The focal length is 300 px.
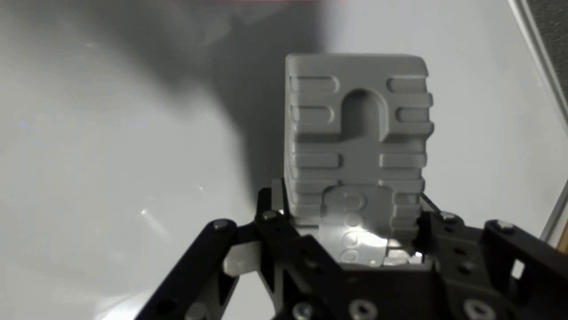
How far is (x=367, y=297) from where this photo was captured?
0.248 ft

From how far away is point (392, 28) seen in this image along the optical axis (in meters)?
0.267

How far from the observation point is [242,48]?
0.714 feet

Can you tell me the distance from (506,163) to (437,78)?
17.3 cm

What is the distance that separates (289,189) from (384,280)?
0.171 feet

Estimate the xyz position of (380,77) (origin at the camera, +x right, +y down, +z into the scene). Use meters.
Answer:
(0.039, -0.032, 0.118)

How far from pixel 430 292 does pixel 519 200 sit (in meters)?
0.433

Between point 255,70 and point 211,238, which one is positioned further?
point 255,70

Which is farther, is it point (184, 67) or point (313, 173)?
point (184, 67)

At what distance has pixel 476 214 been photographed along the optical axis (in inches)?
14.87

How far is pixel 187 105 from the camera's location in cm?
21.1

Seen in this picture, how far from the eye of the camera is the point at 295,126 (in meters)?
0.117

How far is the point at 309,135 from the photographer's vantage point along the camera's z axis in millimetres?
118

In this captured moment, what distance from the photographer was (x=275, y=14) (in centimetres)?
22.2

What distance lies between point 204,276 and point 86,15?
0.562ft

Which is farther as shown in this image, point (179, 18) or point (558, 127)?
point (558, 127)

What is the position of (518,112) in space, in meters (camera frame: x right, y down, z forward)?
(0.289, -0.057, 0.368)

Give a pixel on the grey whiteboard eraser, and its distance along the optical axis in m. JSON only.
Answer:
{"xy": [359, 162], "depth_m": 0.123}
